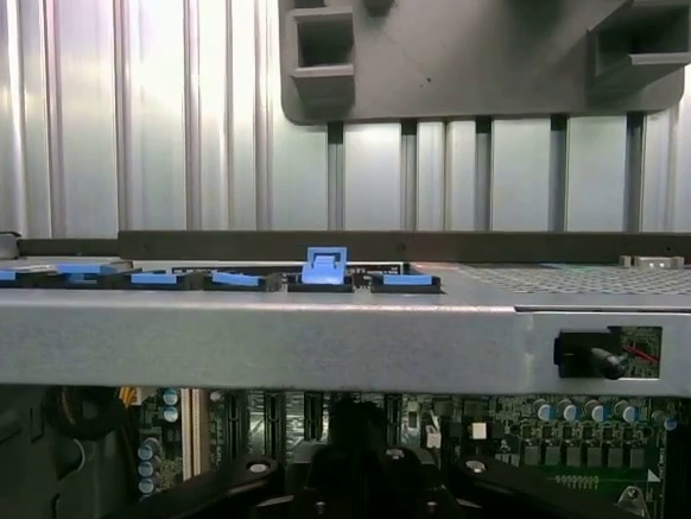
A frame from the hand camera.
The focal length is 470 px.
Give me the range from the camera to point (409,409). roughly 9.4in
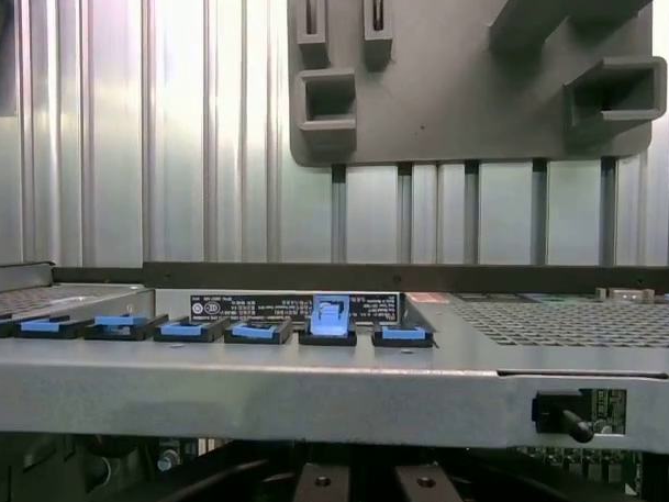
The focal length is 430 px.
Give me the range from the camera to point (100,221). roughly 10.6in
